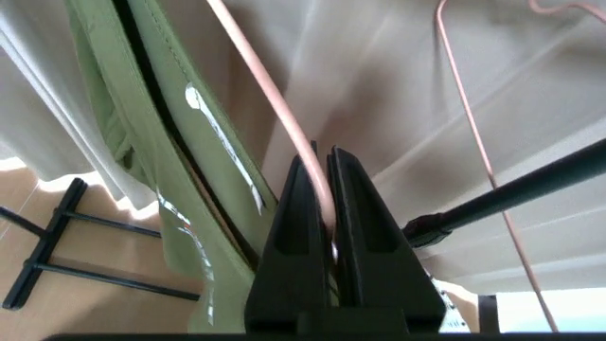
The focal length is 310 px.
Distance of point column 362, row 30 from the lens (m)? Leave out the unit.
0.364
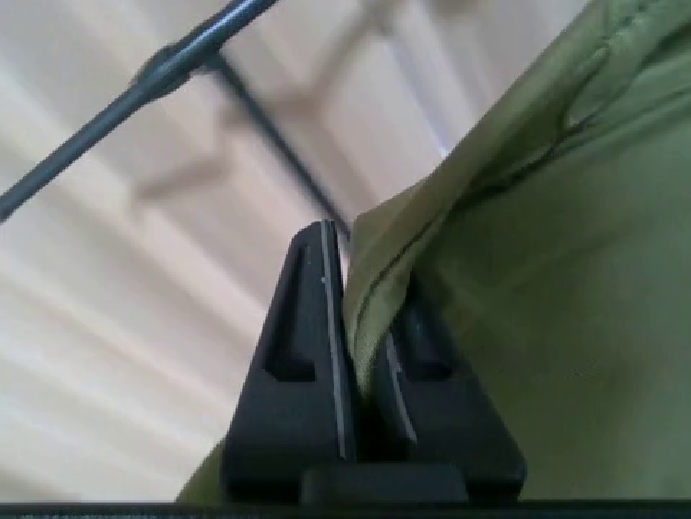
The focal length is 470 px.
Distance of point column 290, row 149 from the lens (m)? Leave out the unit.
0.472
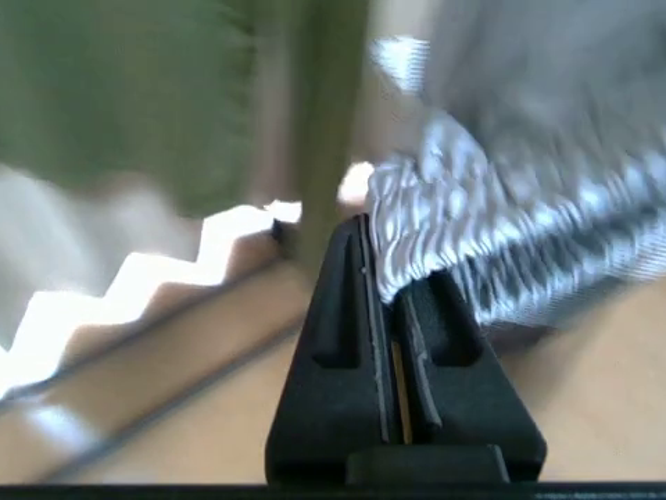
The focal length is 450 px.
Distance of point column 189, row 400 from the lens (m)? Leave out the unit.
0.784
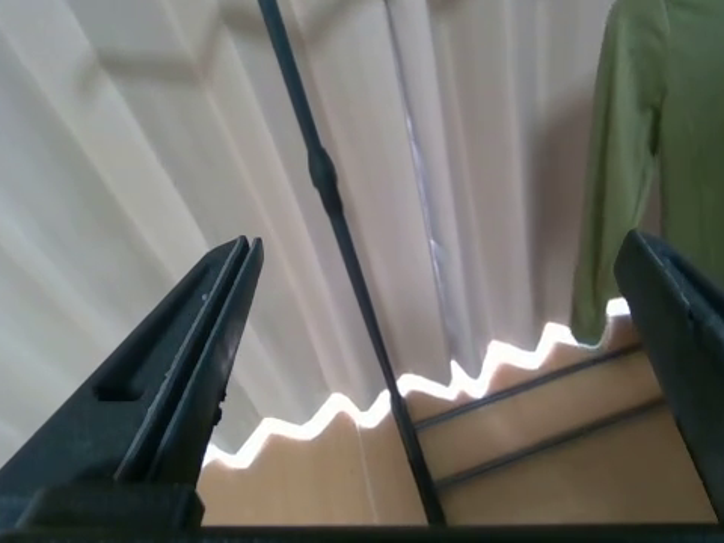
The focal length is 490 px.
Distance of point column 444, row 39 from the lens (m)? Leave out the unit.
0.779
